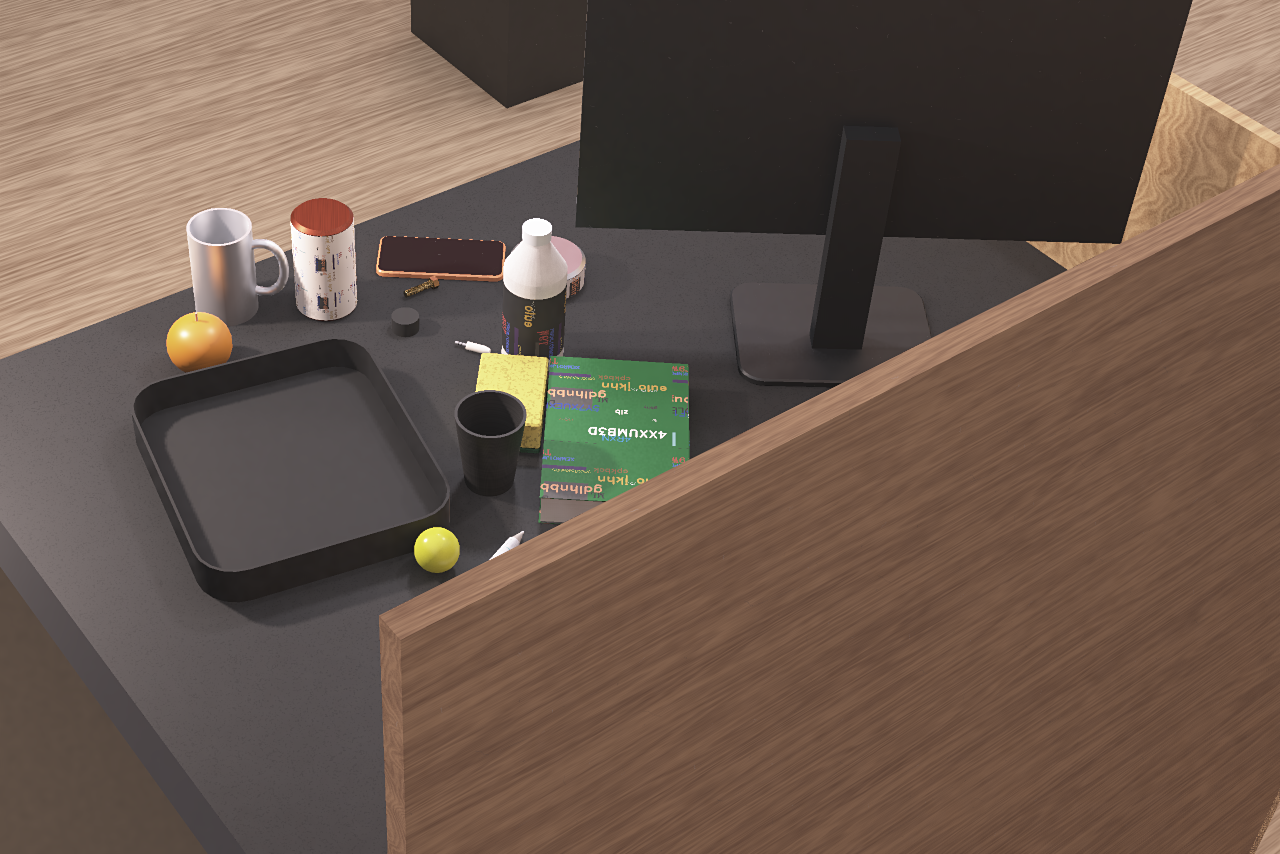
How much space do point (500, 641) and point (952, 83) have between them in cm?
105.0

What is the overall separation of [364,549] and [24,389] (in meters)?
0.436

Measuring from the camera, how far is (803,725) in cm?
131.0

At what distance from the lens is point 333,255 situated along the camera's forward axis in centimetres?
199.5

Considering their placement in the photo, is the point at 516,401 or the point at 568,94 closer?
the point at 516,401

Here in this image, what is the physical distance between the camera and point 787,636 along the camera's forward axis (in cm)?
121.7

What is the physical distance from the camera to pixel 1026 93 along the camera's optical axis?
6.185ft

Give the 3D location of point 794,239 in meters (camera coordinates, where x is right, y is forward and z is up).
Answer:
(0.181, 2.226, 0.220)

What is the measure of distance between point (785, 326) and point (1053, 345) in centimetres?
87.5

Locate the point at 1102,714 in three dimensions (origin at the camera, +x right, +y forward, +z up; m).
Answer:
(0.415, 1.699, -0.258)

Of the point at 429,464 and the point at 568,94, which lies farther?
the point at 568,94

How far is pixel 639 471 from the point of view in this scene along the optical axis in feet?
6.114

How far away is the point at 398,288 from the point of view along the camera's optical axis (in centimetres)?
210.7

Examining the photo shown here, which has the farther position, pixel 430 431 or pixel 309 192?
pixel 309 192

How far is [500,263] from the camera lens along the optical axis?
214.0cm

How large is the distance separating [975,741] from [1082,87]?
2.317 feet

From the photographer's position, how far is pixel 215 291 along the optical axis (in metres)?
2.007
